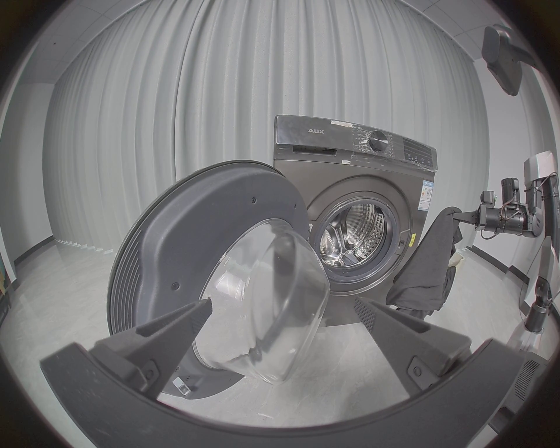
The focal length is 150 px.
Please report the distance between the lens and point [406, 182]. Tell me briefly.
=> Its depth is about 40.8cm.
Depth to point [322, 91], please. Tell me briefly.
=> That's 75.6cm.
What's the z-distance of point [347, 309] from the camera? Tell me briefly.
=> About 59.6cm.
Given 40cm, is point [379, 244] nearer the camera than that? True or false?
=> False
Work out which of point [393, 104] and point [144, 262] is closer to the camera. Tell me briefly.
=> Going with point [144, 262].
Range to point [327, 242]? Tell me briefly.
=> Roughly 81.4cm.
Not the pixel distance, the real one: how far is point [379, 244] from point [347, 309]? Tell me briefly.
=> Straight line: 32.6cm.
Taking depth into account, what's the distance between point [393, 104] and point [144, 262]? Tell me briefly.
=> approx 149.6cm
